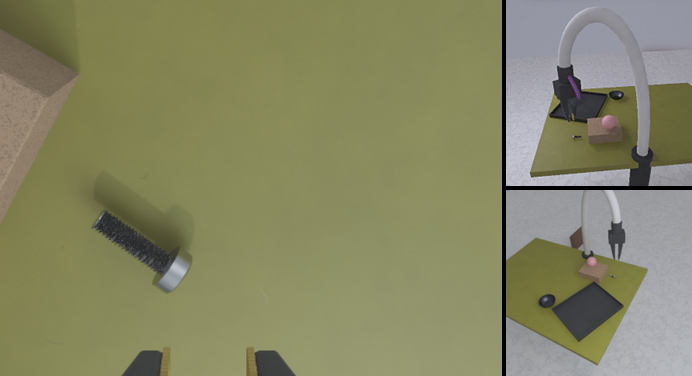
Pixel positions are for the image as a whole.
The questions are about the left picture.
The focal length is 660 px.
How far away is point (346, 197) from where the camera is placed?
274 millimetres

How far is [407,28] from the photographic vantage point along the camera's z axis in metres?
0.254

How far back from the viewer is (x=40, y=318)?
0.936 feet

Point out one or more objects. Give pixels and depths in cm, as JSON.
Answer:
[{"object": "bolt", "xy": [146, 251], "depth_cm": 26.3}]

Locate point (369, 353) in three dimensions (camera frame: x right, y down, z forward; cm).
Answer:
(5.2, 7.3, 29.8)

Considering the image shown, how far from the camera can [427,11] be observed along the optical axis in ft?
0.829

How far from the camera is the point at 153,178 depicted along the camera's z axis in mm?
268

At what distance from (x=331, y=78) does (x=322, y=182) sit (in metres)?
0.042

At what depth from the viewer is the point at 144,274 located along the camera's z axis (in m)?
0.281

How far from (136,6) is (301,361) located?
6.59 inches

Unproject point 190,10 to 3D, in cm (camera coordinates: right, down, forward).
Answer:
(-2.3, -6.7, 24.8)

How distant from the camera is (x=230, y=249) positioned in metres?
0.279

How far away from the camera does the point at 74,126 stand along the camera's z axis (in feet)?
0.851
